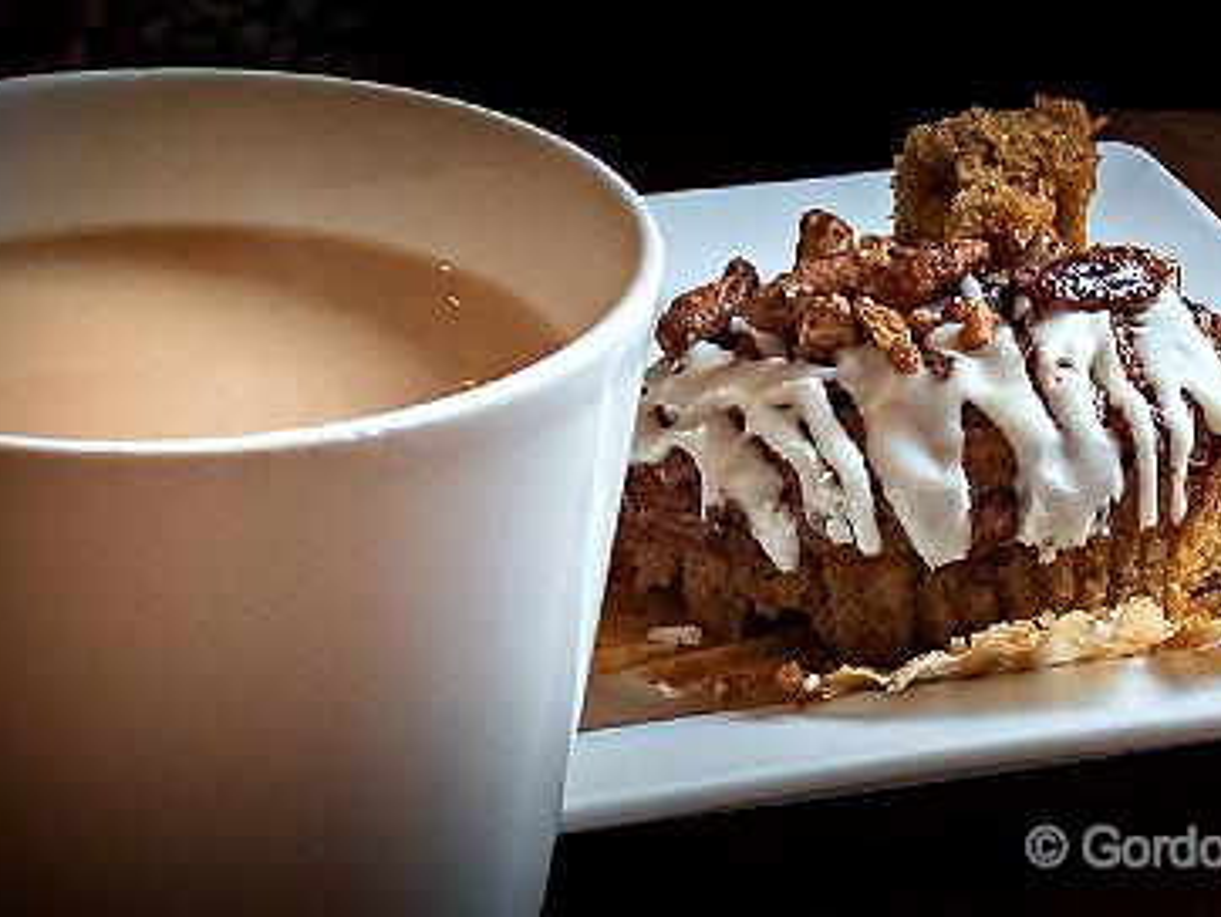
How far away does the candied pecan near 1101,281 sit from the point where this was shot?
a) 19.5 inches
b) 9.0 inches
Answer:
a
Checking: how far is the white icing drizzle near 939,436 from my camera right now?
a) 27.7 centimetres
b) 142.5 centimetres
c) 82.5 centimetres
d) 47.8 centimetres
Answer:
d
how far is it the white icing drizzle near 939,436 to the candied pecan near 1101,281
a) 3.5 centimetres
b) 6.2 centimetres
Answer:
a
